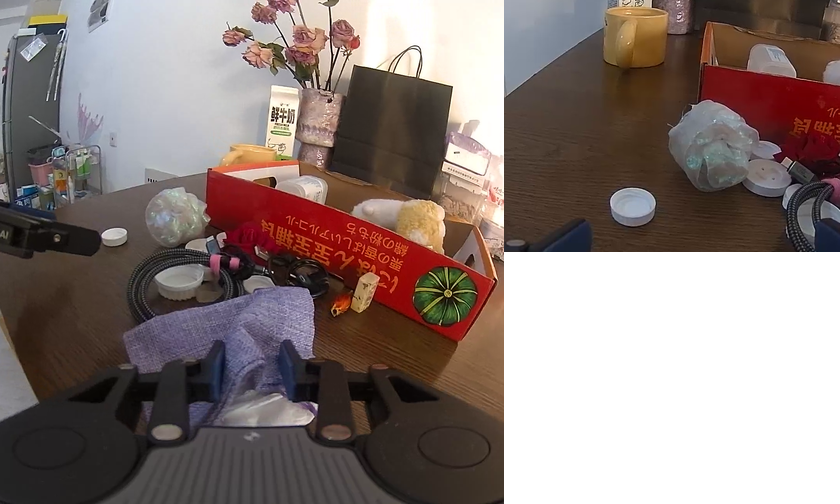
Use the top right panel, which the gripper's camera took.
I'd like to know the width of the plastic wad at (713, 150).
around 65 mm
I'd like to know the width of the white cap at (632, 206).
around 30 mm
